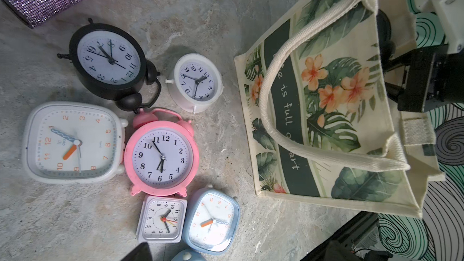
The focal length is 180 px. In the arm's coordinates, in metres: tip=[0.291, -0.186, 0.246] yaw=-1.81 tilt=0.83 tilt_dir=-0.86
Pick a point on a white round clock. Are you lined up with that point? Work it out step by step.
White round clock: at (196, 82)
Going straight down, the gripper lands at: (162, 202)
Gap right in the image ~ 0.042 m
Gap up in the image ~ 0.188 m
Image right, in the arm's axes = (cos(yaw), sin(yaw)) = (cos(-1.81), sin(-1.81)) = (-0.237, -0.972)
Image up, in the arm's axes = (-sin(yaw), cos(yaw)) = (0.972, -0.237)
Move = gap right * image right + gap up * image up = 0.042 * (-0.237, -0.972) + 0.188 * (0.972, -0.237) = (0.173, -0.085) m
Target = tip + move = (0.291, -0.186) + (0.173, -0.085) = (0.464, -0.271) m
Length of the move = sqrt(0.173**2 + (-0.085)**2) = 0.193 m
Lined up (within 0.02 m)? 0.193 >= 0.02, so no
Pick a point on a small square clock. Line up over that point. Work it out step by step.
Small square clock: at (161, 219)
Going straight down, the gripper lands at: (162, 202)
Gap right in the image ~ 0.000 m
Gap up in the image ~ -0.023 m
Image right, in the arm's axes = (cos(yaw), sin(yaw)) = (cos(-1.81), sin(-1.81)) = (-0.237, -0.972)
Image up, in the arm's axes = (-sin(yaw), cos(yaw)) = (0.972, -0.237)
Move = gap right * image right + gap up * image up = 0.000 * (-0.237, -0.972) + (-0.023) * (0.972, -0.237) = (-0.022, 0.005) m
Target = tip + move = (0.291, -0.186) + (-0.022, 0.005) = (0.269, -0.181) m
Length of the move = sqrt((-0.022)**2 + 0.005**2) = 0.023 m
Lined up already (within 0.02 m)? 0.023 >= 0.02, so no
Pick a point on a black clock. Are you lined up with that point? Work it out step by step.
Black clock: at (109, 60)
Going straight down, the gripper lands at: (162, 202)
Gap right in the image ~ -0.083 m
Gap up in the image ~ 0.186 m
Image right, in the arm's axes = (cos(yaw), sin(yaw)) = (cos(-1.81), sin(-1.81)) = (-0.237, -0.972)
Image up, in the arm's axes = (-sin(yaw), cos(yaw)) = (0.972, -0.237)
Move = gap right * image right + gap up * image up = -0.083 * (-0.237, -0.972) + 0.186 * (0.972, -0.237) = (0.200, 0.037) m
Target = tip + move = (0.291, -0.186) + (0.200, 0.037) = (0.491, -0.149) m
Length of the move = sqrt(0.200**2 + 0.037**2) = 0.203 m
Lined up (within 0.02 m)? 0.203 >= 0.02, so no
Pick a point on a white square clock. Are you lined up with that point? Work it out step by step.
White square clock: at (70, 142)
Going straight down, the gripper lands at: (162, 202)
Gap right in the image ~ -0.112 m
Gap up in the image ~ 0.075 m
Image right, in the arm's axes = (cos(yaw), sin(yaw)) = (cos(-1.81), sin(-1.81)) = (-0.237, -0.972)
Image up, in the arm's axes = (-sin(yaw), cos(yaw)) = (0.972, -0.237)
Move = gap right * image right + gap up * image up = -0.112 * (-0.237, -0.972) + 0.075 * (0.972, -0.237) = (0.099, 0.091) m
Target = tip + move = (0.291, -0.186) + (0.099, 0.091) = (0.390, -0.095) m
Length of the move = sqrt(0.099**2 + 0.091**2) = 0.134 m
Lined up (within 0.02 m)? 0.134 >= 0.02, so no
